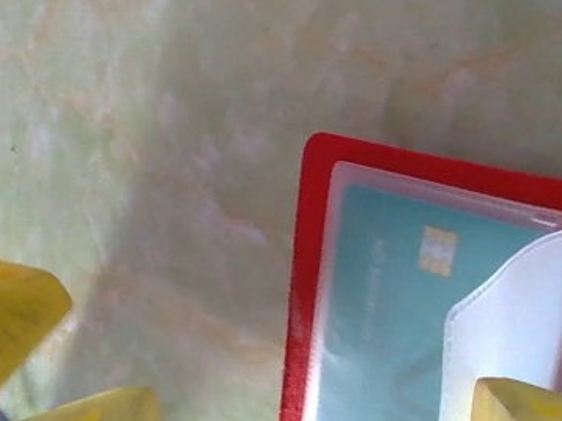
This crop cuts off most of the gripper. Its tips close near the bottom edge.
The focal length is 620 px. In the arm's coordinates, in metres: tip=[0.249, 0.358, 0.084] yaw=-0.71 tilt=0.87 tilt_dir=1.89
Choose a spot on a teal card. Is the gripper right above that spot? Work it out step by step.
Teal card: at (413, 257)
Spot straight below the gripper: (510, 328)
Offset right in the picture: about -0.024 m
Offset up in the picture: about 0.014 m
Picture right, in the arm's axes = (cos(yaw), sin(yaw)) = (cos(-0.71), sin(-0.71)) = (0.758, -0.652)
Picture up, in the arm's axes = (-sin(yaw), cos(yaw)) = (0.652, 0.758)
Move = offset right * picture right + offset up * picture up = -0.024 * (0.758, -0.652) + 0.014 * (0.652, 0.758) = (-0.009, 0.026) m
Goal = tip + move = (0.249, 0.358) + (-0.009, 0.026) = (0.240, 0.384) m
Length of the move = sqrt((-0.009)^2 + 0.026^2) = 0.028 m
Lined up (within 0.02 m)? 0.028 >= 0.02, so no
